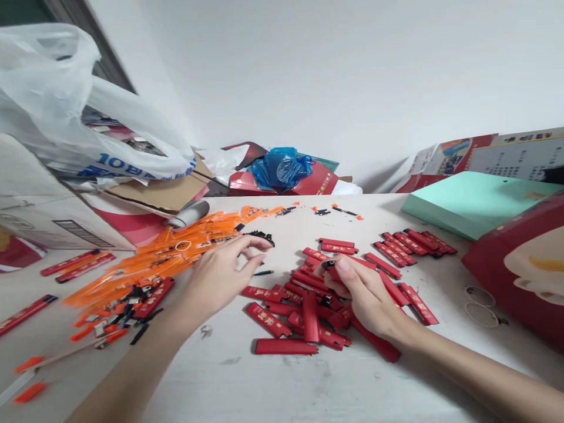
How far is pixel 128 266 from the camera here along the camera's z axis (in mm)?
381

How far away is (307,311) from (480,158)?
0.835 m

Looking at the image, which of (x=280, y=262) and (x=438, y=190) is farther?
(x=438, y=190)

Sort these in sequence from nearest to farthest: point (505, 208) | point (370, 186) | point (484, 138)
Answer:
point (505, 208)
point (484, 138)
point (370, 186)

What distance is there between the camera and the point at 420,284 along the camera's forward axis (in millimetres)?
307

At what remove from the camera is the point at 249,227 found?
468mm

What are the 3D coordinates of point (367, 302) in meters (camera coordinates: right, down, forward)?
(0.090, 0.127, 0.188)

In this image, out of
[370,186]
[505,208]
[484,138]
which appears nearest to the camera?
[505,208]

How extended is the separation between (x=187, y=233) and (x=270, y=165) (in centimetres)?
51.1

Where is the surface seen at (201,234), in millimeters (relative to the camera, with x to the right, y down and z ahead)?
(-182, 68, 451)

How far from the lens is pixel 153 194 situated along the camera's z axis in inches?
15.26

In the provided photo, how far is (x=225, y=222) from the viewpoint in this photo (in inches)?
18.94

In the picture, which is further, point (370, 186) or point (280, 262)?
point (370, 186)

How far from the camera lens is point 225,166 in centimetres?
79.4

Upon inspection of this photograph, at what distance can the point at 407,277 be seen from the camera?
1.044 feet

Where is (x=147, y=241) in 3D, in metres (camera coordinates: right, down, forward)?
(-0.283, 0.085, 0.429)

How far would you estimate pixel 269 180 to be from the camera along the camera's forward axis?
0.794 meters

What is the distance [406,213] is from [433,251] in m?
0.166

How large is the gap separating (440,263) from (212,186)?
89.1 centimetres

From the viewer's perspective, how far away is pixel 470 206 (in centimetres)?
38.3

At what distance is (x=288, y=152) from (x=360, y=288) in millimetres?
833

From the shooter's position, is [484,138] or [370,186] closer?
[484,138]

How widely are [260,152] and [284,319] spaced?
878 millimetres
